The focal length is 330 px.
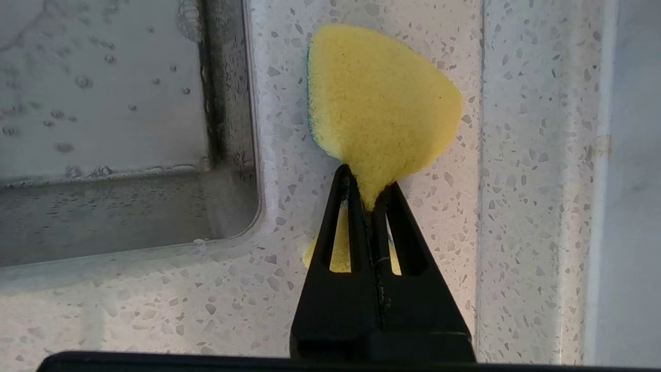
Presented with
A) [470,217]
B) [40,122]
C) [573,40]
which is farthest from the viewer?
[40,122]

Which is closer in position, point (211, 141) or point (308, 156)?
point (308, 156)

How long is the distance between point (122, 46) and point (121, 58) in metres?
0.010

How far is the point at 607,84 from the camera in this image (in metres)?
0.106

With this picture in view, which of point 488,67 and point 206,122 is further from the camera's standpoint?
point 206,122

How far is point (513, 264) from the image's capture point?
0.138 metres

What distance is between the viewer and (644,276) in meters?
0.108

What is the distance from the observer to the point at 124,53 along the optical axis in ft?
0.881

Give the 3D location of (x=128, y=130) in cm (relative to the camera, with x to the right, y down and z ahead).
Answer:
(-17.1, -4.8, 27.4)

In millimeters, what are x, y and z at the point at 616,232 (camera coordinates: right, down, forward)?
(96, 15, 111)

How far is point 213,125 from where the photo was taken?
29.1cm

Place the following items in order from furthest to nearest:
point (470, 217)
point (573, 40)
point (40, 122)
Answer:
point (40, 122) > point (470, 217) > point (573, 40)

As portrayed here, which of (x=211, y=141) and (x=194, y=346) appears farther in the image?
(x=211, y=141)

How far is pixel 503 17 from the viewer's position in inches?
5.11

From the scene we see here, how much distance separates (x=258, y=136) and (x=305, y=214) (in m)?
0.032

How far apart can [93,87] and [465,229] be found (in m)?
0.295

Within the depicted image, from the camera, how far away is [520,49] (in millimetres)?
125

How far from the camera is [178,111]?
0.936ft

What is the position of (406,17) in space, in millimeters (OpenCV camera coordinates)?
(28, -64, 125)

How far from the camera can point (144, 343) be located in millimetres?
113

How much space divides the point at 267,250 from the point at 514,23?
127 mm

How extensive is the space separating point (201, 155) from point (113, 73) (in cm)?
9.4

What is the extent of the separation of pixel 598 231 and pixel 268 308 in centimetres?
11.7
